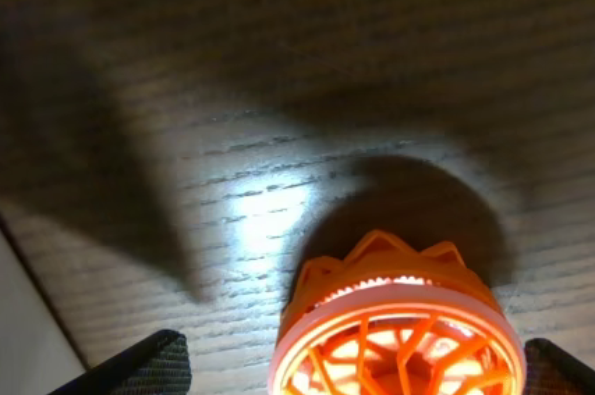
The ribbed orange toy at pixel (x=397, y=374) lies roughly 12 mm from the fingertips.
